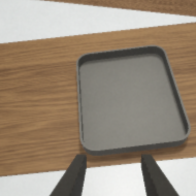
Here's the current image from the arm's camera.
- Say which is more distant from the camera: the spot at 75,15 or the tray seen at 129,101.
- The spot at 75,15, it's more distant.
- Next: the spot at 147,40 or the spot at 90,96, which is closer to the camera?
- The spot at 90,96 is the nearer one.
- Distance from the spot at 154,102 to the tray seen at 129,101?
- Around 4.6 centimeters.
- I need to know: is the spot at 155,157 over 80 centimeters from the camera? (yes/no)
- No.
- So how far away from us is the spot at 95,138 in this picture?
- Around 38.8 centimeters.
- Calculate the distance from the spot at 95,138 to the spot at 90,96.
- Looks like 9.3 centimeters.
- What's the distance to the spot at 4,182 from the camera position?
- Roughly 36.1 centimeters from the viewpoint.
